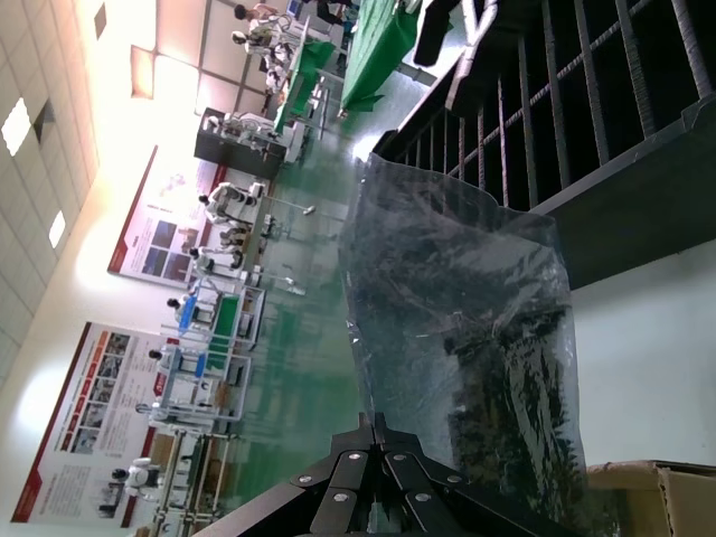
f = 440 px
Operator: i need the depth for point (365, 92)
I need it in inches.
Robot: The range from the camera to point (365, 92) is 76.1 inches.
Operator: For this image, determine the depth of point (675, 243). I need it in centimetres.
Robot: Point (675, 243) appears at a camera distance of 40.2 centimetres.
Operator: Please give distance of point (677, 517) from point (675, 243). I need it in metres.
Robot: A string stretched from point (677, 517) to point (675, 243) would measure 0.232 metres.
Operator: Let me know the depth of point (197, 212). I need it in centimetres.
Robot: From where the picture was taken, point (197, 212) is about 844.4 centimetres away.
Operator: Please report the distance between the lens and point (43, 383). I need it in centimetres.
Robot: From the viewpoint of this photo, point (43, 383) is 661.2 centimetres away.
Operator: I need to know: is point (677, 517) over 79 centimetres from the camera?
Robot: No.
